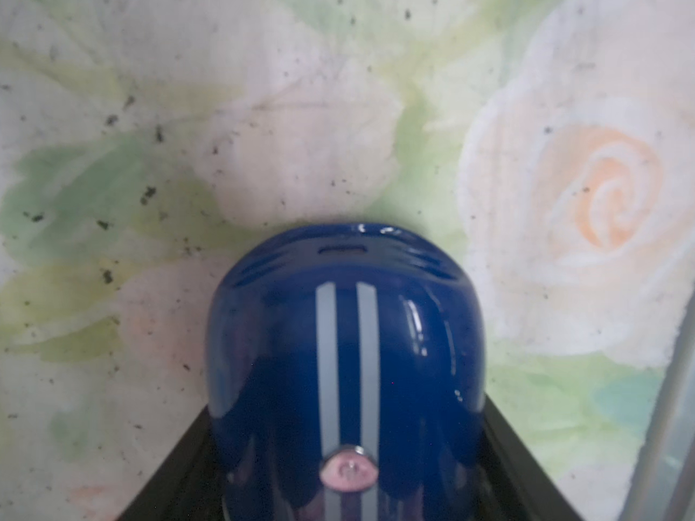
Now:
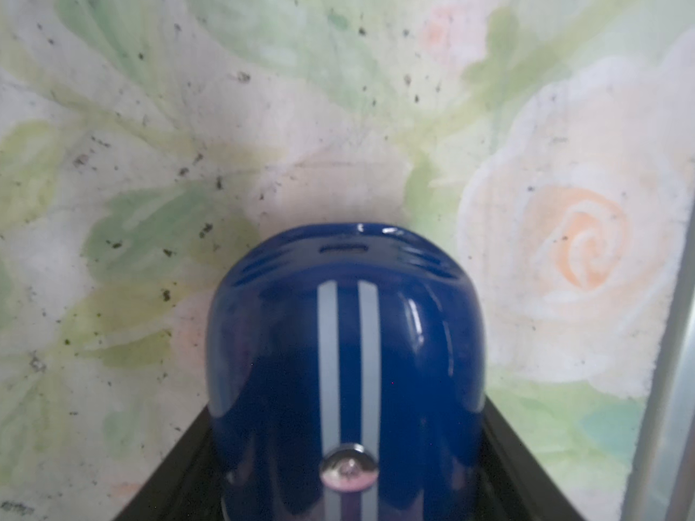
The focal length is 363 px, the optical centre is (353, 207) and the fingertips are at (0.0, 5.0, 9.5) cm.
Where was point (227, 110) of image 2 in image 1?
[161, 36]
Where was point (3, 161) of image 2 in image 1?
out of view
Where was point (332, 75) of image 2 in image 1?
out of view
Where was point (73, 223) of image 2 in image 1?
out of view
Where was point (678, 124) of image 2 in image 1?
out of view
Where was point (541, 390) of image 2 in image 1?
[551, 365]
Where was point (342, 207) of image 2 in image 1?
[316, 160]
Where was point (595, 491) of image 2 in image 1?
[603, 465]
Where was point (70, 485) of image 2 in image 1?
[21, 492]
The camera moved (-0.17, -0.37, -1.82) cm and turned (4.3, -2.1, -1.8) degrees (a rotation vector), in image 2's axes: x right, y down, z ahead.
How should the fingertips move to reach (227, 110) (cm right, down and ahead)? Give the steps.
Match in image 1: (161, 36)
Lens distortion: small
With the camera's turn undone = (161, 36) rotated by (-4.3, 2.1, 1.8) degrees = (188, 66)
Parallax in y = 66 - 110 = -44 px
Pixels from centre = 66 - 207 = -141 px
Depth = (focal length * move down - pixels from centre * move ahead) / parallax = (363 * (-0.37) - (-141) * (-1.82)) / (-44) = (-134.31 - 256.62) / (-44) = -390.93 / (-44) = 8.9 cm
Right of the camera: about -3.1 cm
Down from the camera: about -2.2 cm
Offset = (right, down, depth) - fingertips = (-3.1, -2.2, 8.9) - (0.0, 5.0, 9.5) = (-3.1, -7.2, -0.6) cm
Between the fingers? no
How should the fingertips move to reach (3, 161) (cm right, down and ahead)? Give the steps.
Match in image 1: out of view, so can't triangulate
Estimated depth: about 9.6 cm
Right of the camera = (x - centre x) * depth / focal length = (3 - 353) * 9.6 / 363 = -9.3 cm
Down from the camera = (y - centre y) * depth / focal length = (161 - 207) * 9.6 / 363 = -1.2 cm
Offset = (right, down, depth) - fingertips = (-9.3, -1.2, 9.6) - (0.0, 5.0, 9.5) = (-9.3, -6.2, 0.1) cm
Between the fingers? no
